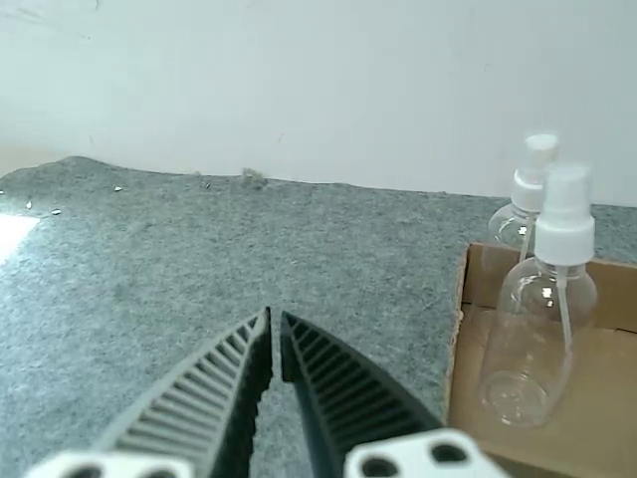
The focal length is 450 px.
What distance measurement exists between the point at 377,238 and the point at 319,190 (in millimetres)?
115

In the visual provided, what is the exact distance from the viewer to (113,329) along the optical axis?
1.120 ft

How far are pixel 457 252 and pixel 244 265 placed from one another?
0.645ft

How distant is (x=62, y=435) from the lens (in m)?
0.275

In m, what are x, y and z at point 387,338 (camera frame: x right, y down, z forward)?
(0.053, 0.071, 0.335)

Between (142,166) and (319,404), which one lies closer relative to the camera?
(319,404)

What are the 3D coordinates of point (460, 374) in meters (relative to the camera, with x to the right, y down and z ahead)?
(0.105, 0.098, 0.332)

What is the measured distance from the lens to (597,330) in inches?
13.79

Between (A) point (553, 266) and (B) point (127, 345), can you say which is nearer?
(A) point (553, 266)

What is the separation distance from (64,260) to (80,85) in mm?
280

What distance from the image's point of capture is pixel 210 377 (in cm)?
9.9

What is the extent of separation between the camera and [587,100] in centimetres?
43.9

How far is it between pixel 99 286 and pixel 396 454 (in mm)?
370

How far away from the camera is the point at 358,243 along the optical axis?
1.419ft

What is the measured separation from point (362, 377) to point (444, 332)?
0.257 metres

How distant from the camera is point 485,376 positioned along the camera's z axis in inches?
12.06

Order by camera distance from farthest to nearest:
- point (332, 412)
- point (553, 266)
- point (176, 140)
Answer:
point (176, 140), point (553, 266), point (332, 412)

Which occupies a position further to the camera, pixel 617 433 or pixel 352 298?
pixel 352 298

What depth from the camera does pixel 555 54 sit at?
16.62 inches

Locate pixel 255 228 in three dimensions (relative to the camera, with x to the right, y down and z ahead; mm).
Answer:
(-63, -14, 457)

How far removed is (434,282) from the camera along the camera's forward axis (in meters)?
0.384

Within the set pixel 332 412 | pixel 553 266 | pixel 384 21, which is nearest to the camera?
pixel 332 412

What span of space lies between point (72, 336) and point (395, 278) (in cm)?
25.9
